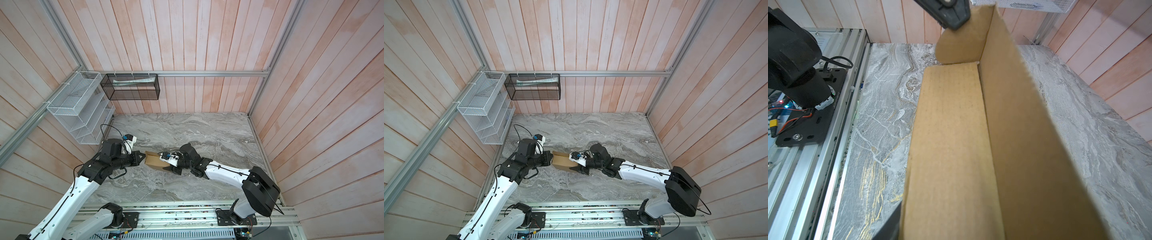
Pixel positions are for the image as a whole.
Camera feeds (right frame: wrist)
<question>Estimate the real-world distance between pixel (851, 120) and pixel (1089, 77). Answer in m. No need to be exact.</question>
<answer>about 0.74 m</answer>
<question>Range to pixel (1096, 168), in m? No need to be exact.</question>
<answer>about 0.29 m</answer>
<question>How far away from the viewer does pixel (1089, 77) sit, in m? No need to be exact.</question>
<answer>about 0.46 m</answer>
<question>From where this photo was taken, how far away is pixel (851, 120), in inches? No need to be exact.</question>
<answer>about 12 in</answer>
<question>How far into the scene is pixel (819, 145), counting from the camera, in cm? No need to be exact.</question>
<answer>about 25 cm</answer>
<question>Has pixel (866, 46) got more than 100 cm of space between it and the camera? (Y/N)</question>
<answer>N</answer>
